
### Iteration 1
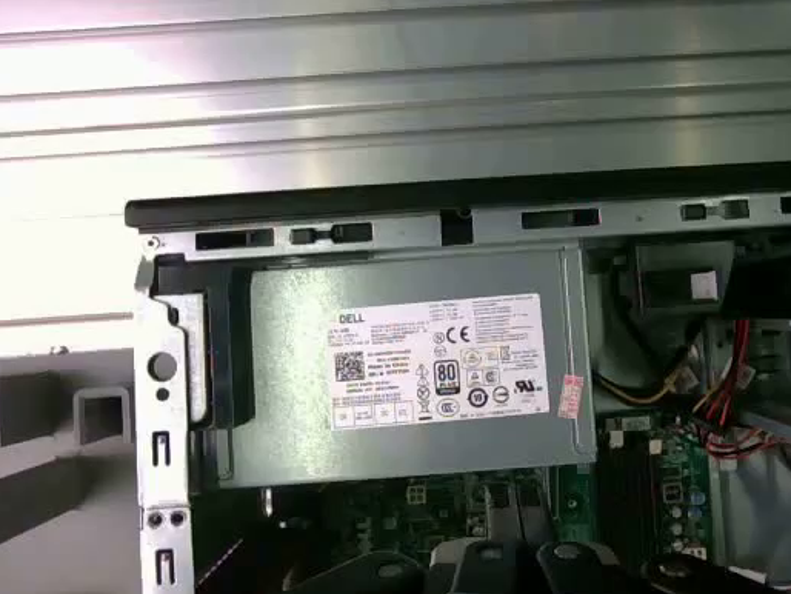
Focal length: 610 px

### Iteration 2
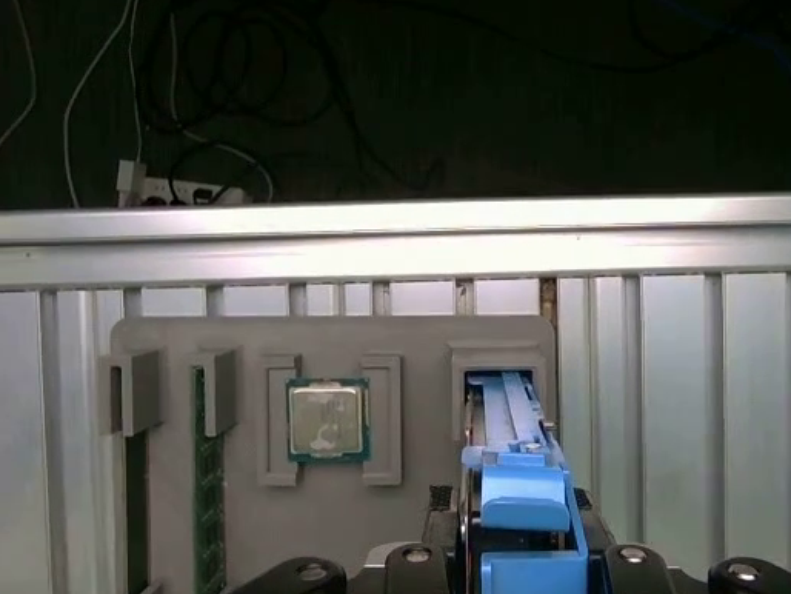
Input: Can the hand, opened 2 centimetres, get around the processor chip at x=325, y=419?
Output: no
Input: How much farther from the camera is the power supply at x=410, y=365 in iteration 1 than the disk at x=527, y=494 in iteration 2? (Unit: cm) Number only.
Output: 8.8
